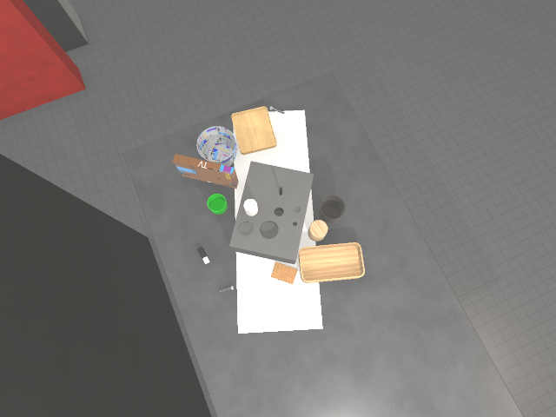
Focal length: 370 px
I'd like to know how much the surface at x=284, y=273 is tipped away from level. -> 0°
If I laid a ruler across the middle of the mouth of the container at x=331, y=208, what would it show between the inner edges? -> 5.7 centimeters
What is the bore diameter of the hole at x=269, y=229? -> 4.4 centimeters
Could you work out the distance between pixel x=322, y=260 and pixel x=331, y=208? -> 13.8 centimeters
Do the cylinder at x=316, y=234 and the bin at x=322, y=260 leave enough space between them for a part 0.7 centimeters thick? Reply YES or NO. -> YES
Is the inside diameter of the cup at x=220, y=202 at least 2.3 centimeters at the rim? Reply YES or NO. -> YES
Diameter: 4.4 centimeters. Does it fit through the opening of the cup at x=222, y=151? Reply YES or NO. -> YES
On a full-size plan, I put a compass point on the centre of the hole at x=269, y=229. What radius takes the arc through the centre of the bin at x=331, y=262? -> 16.5 centimeters
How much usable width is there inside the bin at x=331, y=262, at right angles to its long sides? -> 7.8 centimeters
